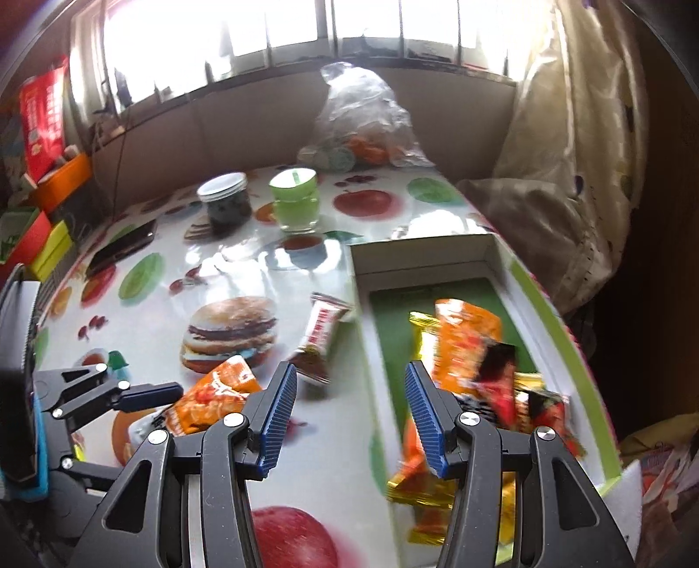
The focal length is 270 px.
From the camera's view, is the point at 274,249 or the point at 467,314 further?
the point at 274,249

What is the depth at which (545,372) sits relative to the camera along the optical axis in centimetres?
16.2

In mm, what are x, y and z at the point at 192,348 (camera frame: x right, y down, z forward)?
(-137, 45, 205)

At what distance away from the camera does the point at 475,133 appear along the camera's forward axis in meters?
0.508

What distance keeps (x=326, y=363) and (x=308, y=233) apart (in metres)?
0.174

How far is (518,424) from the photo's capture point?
0.376ft

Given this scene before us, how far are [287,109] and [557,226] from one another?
61.5 centimetres

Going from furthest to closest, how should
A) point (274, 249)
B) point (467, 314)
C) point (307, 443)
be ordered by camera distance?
point (274, 249) > point (467, 314) > point (307, 443)

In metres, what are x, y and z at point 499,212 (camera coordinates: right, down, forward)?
(0.323, -0.182, 0.492)

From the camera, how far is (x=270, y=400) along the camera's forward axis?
0.089 metres

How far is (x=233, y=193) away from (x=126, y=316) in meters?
0.207

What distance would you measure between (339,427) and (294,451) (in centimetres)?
3.3

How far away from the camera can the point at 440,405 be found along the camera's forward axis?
84 mm

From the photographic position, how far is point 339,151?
424 millimetres

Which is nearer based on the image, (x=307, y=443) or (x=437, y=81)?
(x=307, y=443)

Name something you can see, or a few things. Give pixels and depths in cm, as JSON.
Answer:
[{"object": "green box", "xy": [563, 331], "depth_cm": 14.8}]

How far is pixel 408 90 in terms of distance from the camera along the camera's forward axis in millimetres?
444

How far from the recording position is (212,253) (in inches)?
11.77
